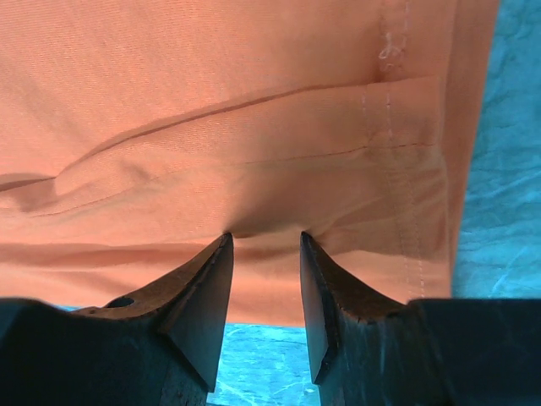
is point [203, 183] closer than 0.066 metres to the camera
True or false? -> False.
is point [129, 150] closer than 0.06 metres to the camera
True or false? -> False.
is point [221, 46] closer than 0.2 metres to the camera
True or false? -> True.
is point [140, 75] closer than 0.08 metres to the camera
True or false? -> False.
